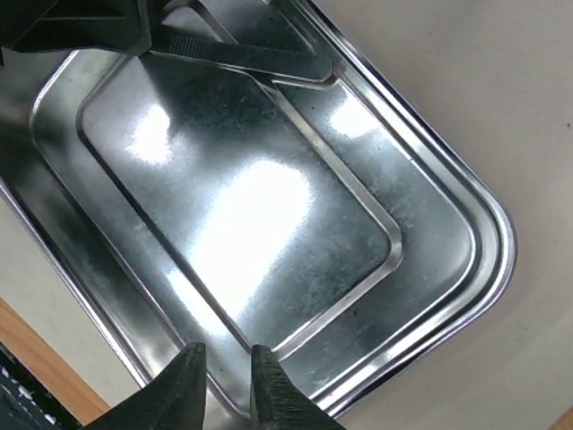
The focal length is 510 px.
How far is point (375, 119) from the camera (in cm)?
22.5
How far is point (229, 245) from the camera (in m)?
0.253
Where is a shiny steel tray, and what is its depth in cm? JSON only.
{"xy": [231, 210], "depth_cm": 25.1}
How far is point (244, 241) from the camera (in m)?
0.250
